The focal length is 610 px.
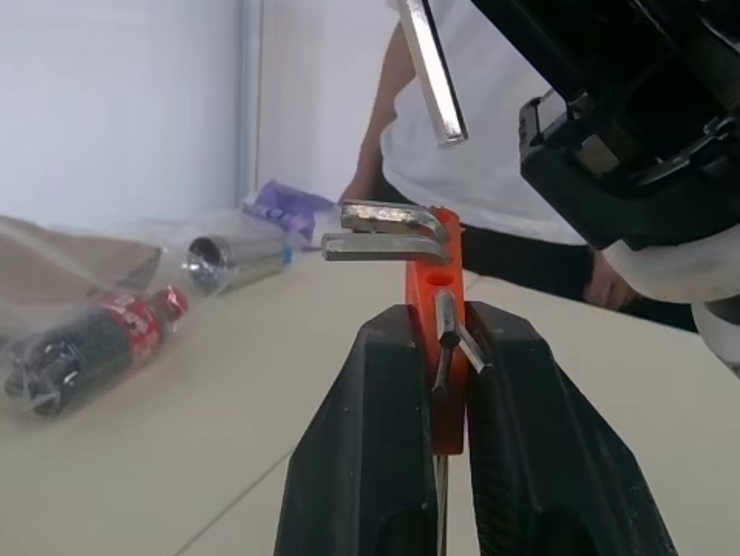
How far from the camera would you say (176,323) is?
1.732ft

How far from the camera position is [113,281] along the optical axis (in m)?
0.490

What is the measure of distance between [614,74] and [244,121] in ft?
3.600

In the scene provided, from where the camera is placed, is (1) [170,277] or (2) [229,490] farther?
(1) [170,277]

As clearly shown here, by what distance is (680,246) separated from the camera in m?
0.129

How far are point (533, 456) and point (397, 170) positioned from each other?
84.9 cm

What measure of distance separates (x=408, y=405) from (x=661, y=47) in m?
0.089

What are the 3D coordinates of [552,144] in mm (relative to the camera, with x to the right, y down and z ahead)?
(38, -28, 126)

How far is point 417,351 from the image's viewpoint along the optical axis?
7.8 cm

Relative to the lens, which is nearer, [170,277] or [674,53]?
[674,53]

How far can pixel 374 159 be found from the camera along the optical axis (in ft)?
3.140

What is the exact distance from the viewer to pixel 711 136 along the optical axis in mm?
113

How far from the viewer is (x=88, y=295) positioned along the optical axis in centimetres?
47.3

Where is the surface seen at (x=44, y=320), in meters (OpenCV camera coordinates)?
(-0.234, 0.031, 0.443)

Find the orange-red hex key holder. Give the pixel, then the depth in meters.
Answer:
[431,288], 0.089 meters

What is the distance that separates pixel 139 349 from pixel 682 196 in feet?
1.399

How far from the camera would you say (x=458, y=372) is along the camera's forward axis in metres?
0.081

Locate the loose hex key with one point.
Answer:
[413, 6]

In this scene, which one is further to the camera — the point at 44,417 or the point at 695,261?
the point at 44,417
